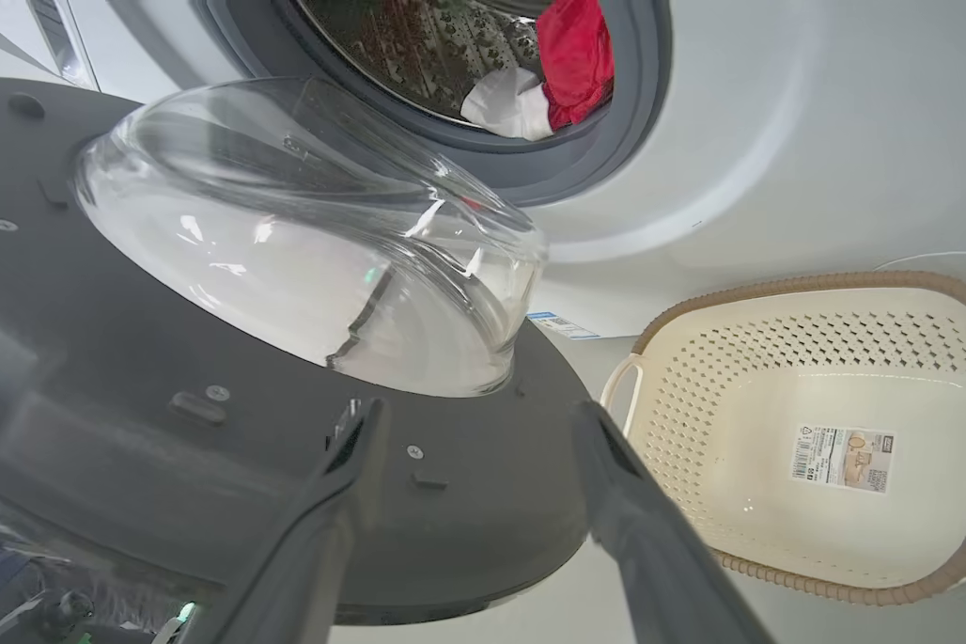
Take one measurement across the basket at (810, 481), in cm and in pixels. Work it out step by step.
Physical span ≈ 23.6 cm
Opposite edges: (810, 277), (810, 592)
Span in the image = 592 - 277 = 315 px
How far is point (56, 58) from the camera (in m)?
0.407
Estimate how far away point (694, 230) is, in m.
0.372
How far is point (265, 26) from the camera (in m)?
0.362
